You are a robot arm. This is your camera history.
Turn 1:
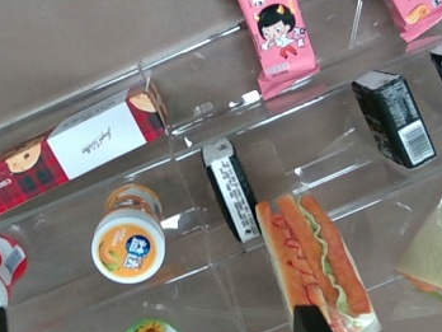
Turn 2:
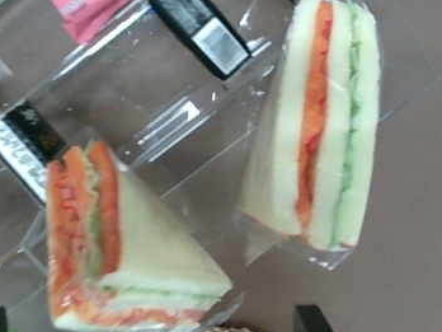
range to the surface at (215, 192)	48.4 cm
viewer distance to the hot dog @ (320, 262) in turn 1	33.2 cm
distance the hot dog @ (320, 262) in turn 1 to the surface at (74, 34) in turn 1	32.6 cm
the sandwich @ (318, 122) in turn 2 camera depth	25.2 cm
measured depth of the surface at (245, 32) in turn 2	44.2 cm
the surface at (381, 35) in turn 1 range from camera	51.1 cm
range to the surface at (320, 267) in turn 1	32.9 cm
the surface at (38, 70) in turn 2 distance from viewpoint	43.4 cm
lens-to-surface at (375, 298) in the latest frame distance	53.5 cm
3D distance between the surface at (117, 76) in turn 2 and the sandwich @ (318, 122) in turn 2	24.6 cm
